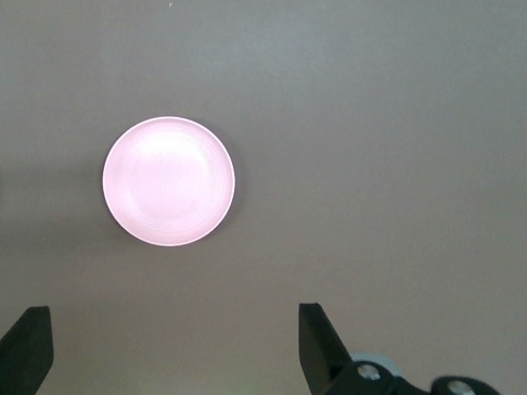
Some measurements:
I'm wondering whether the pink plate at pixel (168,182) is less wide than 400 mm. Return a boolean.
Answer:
true
